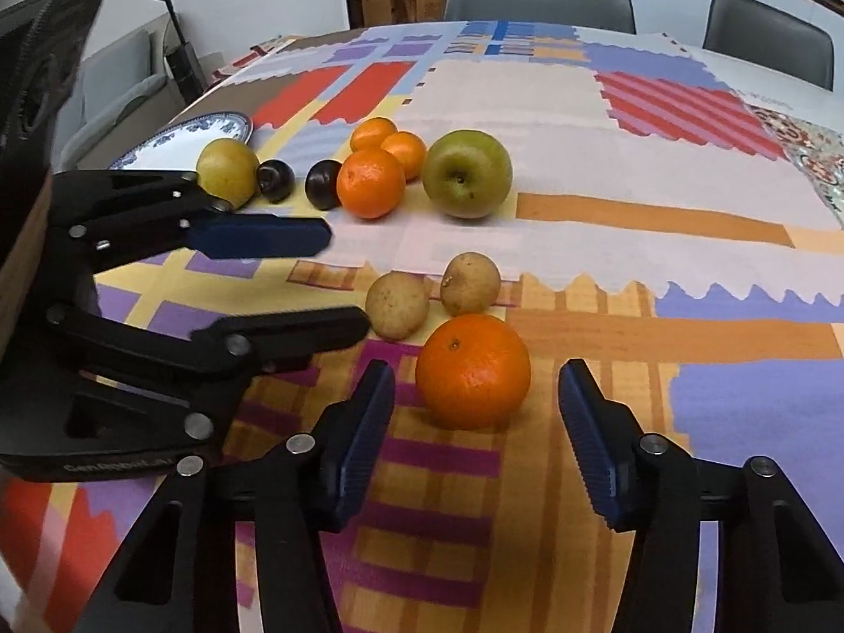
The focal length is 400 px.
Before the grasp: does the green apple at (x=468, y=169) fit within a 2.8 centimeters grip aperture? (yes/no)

no

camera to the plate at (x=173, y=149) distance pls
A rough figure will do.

roughly 31 centimeters

